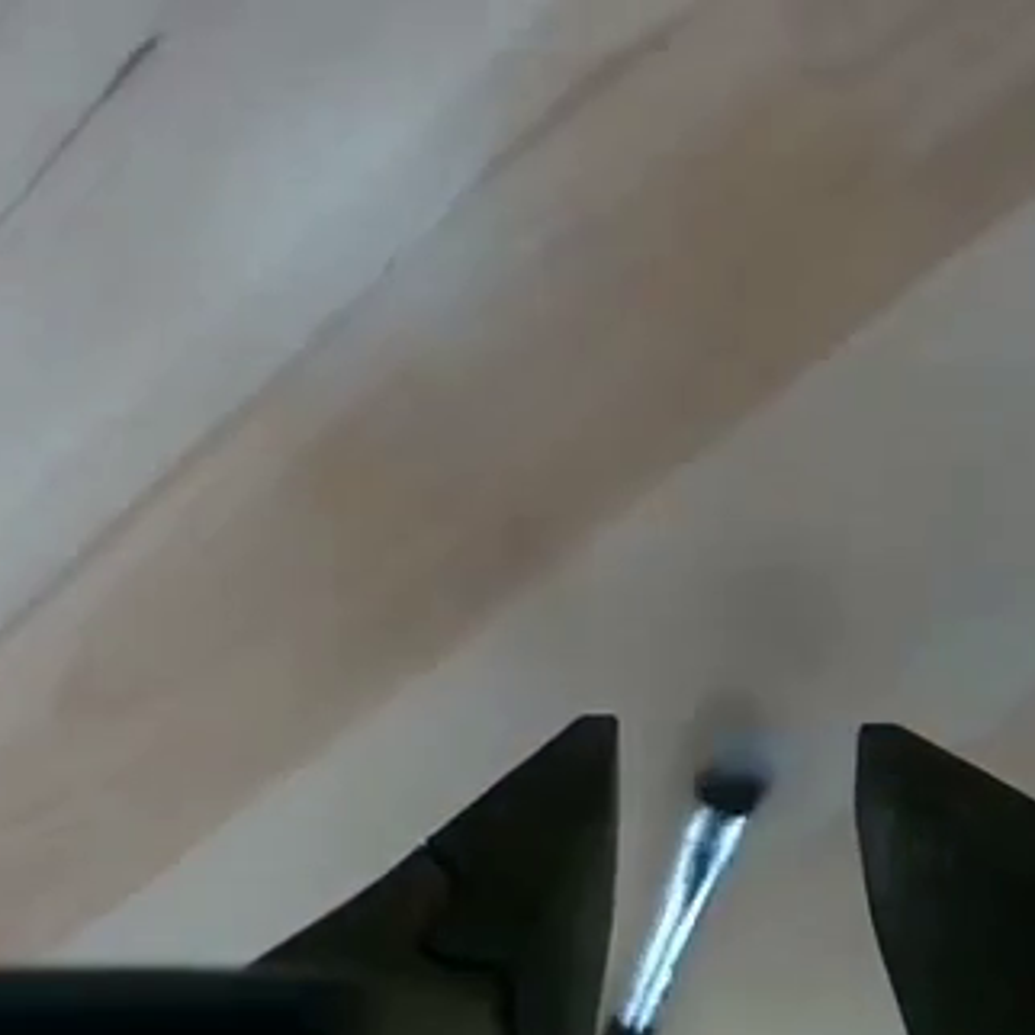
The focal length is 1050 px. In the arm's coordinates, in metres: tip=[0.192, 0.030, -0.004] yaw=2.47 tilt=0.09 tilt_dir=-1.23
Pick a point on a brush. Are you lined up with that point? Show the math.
Brush: pixel (692, 885)
Spot straight below the gripper: (743, 714)
Offset right in the image ≈ -0.006 m
Offset up in the image ≈ -0.024 m
Image right, in the arm's axes = (cos(yaw), sin(yaw)) = (cos(2.47), sin(2.47)) = (-0.783, 0.622)
Image up, in the arm's axes = (-sin(yaw), cos(yaw)) = (-0.622, -0.783)
Move = offset right * image right + offset up * image up = -0.006 * (-0.783, 0.622) + (-0.024) * (-0.622, -0.783) = (0.020, 0.015) m
Target = tip + move = (0.192, 0.030) + (0.020, 0.015) = (0.212, 0.045) m
Distance to move = sqrt(0.020^2 + 0.015^2) = 0.025 m
Lined up (within 0.02 m)? 0.025 >= 0.02, so no
